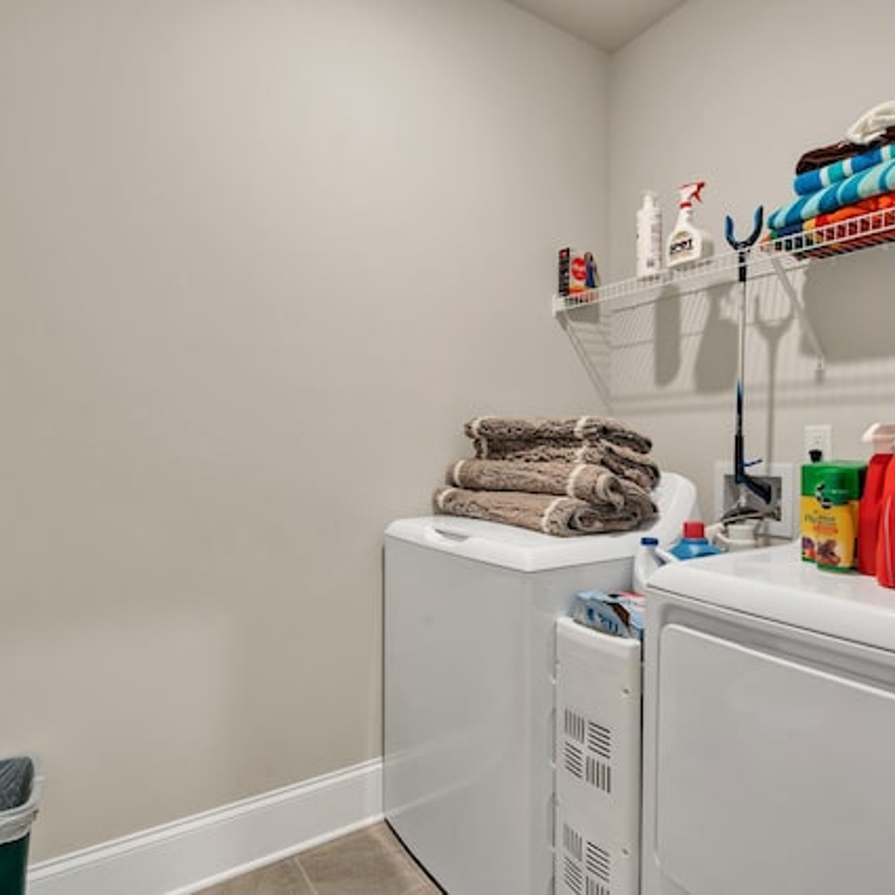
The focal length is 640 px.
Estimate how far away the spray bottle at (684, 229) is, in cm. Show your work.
Edge pixels: (680, 188), (690, 266)
True size ≈ 21.2 cm
Apparent size = √((690 - 680)² + (266 - 188)²) = 79 px
Depth = focal length × true size / apparent size = 640 × 21.2 / 79 = 171.7 cm
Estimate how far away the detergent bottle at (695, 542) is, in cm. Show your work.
Edge pixels: (669, 550), (722, 550)
True size ≈ 11.3 cm
Apparent size = 722 - 669 = 53 px
Depth = focal length × true size / apparent size = 640 × 11.3 / 53 = 136.5 cm
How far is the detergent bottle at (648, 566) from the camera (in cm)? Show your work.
Edge pixels: (633, 590), (671, 554)
True size ≈ 11.3 cm
Apparent size = √((671 - 633)² + (590 - 554)²) = 52 px
Depth = focal length × true size / apparent size = 640 × 11.3 / 52 = 139.1 cm
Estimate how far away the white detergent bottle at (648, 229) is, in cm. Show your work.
Edge pixels: (649, 191), (648, 278)
True size ≈ 24.9 cm
Apparent size = √((649 - 648)² + (278 - 191)²) = 87 px
Depth = focal length × true size / apparent size = 640 × 24.9 / 87 = 183.2 cm
